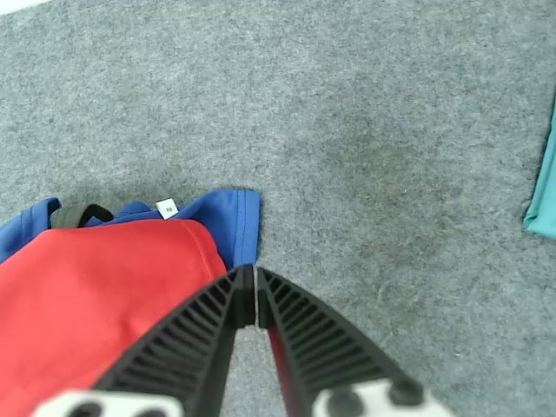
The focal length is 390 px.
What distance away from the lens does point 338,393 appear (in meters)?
0.07

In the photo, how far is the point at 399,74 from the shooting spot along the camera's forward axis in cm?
33.9

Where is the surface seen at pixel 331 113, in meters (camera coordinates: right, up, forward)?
(0.047, 0.083, 0.338)

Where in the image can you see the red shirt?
(95, 304)

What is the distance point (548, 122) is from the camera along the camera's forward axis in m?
0.32

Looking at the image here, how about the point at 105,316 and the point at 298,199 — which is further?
the point at 298,199

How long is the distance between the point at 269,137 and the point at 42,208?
183 mm

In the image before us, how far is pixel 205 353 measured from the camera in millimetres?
89

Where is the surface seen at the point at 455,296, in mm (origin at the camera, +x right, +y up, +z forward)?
(136, -66, 300)

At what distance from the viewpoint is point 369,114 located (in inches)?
13.16

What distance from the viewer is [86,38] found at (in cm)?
37.4

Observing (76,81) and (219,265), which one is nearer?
(219,265)

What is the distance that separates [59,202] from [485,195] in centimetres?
34.0

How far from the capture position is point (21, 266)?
209mm

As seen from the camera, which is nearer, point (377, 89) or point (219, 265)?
point (219, 265)

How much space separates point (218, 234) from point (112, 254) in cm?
9.4

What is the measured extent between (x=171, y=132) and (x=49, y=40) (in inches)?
6.30

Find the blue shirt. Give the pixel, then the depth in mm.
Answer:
[221,213], 317 mm

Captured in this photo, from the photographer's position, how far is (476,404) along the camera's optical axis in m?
0.28
